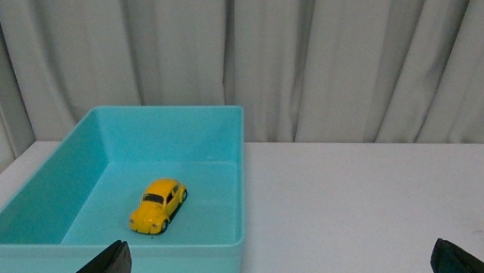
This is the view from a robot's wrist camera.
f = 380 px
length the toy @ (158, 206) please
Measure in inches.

around 3.2 in

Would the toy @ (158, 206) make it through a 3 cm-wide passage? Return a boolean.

False

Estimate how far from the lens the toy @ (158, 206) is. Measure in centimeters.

Looks like 45.7 cm.

